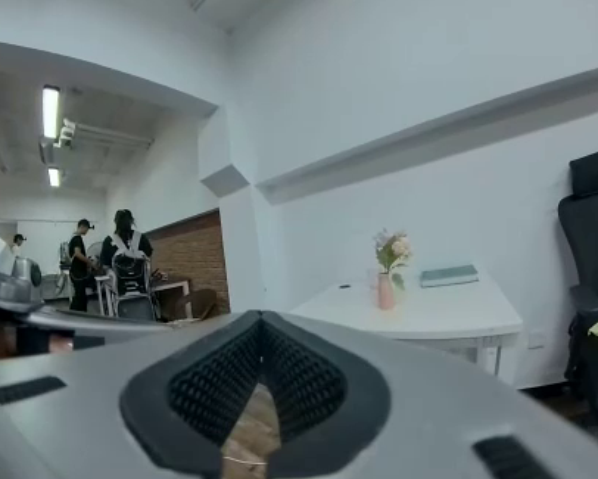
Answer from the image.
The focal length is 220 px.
[INFO] the surface at [287, 192] camera depth (centimeters): 155
[INFO] the surface at [217, 279] depth beyond the surface at [114, 24] (centimeters): 138
[INFO] depth separation the surface at [411, 283] to the surface at [231, 214] (centimeters): 56
[INFO] the surface at [283, 47] distance from viewpoint (centimeters): 126
[INFO] lens-to-surface at [340, 52] distance (centimeters): 105
[INFO] the surface at [411, 283] to the surface at [217, 279] straight line (centimeters): 170
